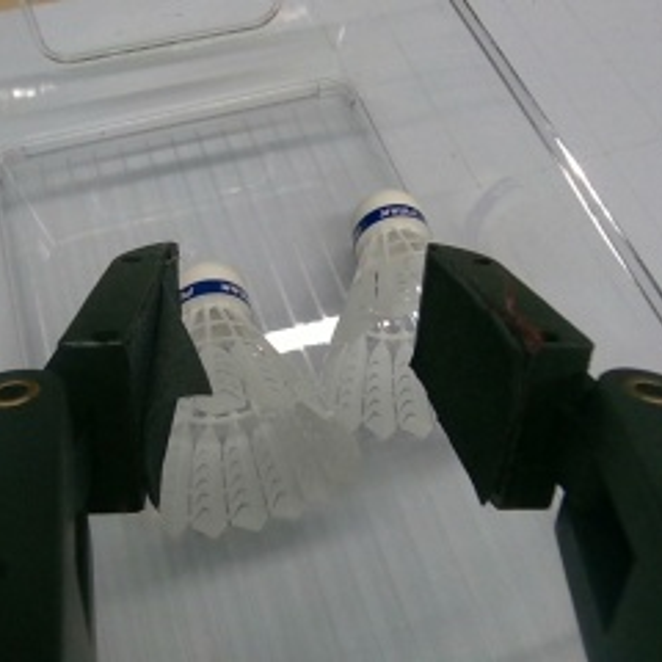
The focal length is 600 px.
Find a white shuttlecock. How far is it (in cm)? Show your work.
Location: (379, 398)
Edge pixels: (373, 197), (380, 437)
Size in pixels = sqrt((380 - 373)**2 + (437 - 197)**2) = 240 px
Actual size ~ 7.9 cm
Depth = focal length * actual size / size in pixels = 600 * 7.9 / 240 = 19.8 cm
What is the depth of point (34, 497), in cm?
6.0
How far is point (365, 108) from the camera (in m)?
0.253
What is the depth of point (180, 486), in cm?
18.1
